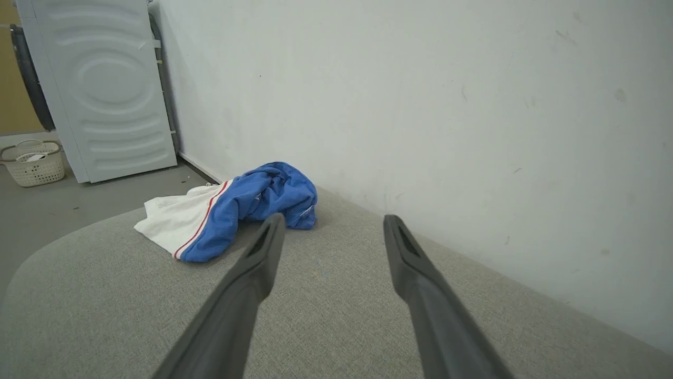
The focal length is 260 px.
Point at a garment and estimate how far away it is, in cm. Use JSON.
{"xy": [190, 224], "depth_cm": 38.3}
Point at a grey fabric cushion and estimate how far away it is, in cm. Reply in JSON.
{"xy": [103, 300], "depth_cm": 28.2}
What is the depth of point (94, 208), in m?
1.150
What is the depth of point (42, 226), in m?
0.998
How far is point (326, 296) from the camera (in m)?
0.287
